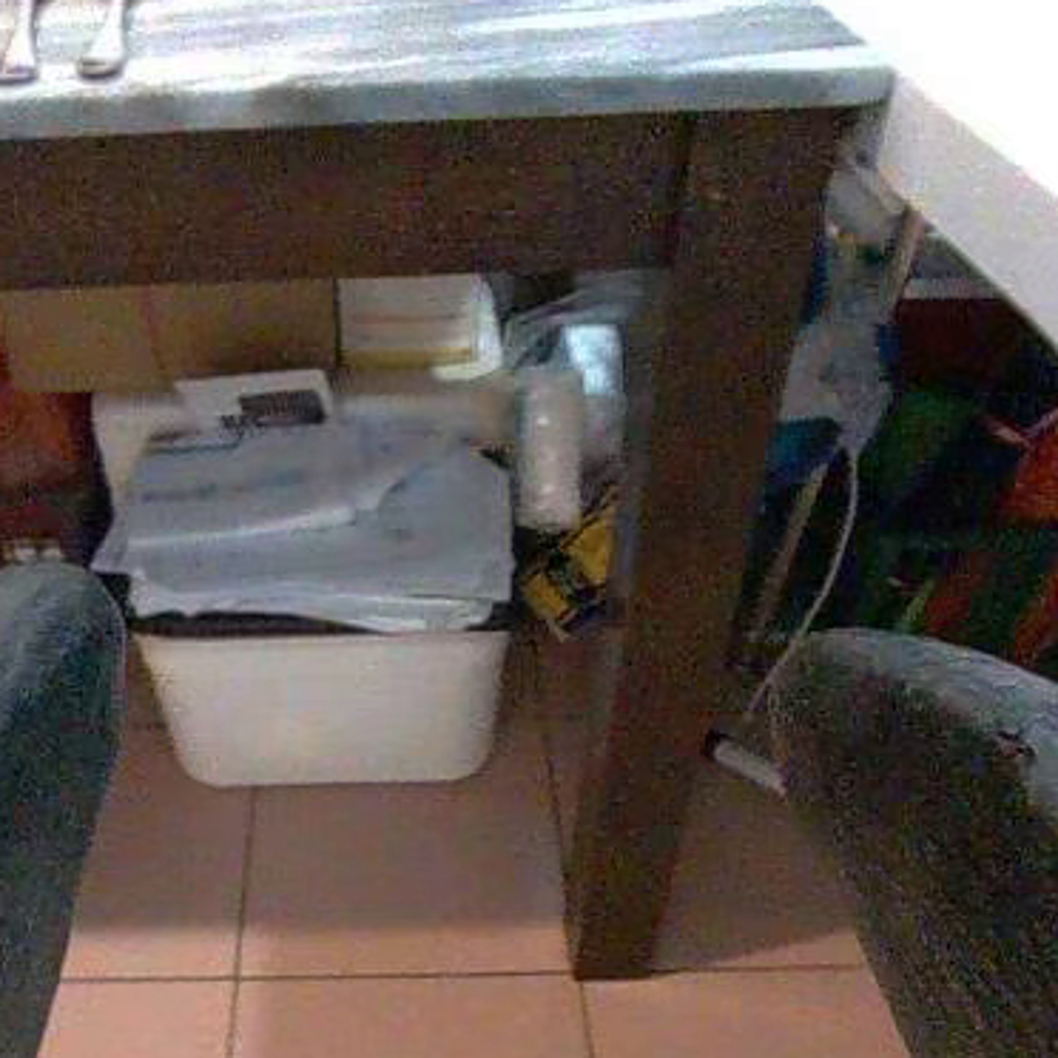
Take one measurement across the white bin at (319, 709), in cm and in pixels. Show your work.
True size ~ 29.2 cm
Opposite edges: (160, 709), (496, 709)
Size in pixels = 496 - 160 = 336 px
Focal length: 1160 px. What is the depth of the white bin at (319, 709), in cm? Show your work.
Distance from the camera = focal length * true size / size in pixels = 1160 * 29.2 / 336 = 100.8 cm
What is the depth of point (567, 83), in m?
0.431
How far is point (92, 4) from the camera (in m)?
0.532
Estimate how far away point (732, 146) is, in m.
0.461
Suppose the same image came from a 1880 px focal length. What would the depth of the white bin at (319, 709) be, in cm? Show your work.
Distance from the camera = focal length * true size / size in pixels = 1880 * 29.2 / 336 = 163.4 cm
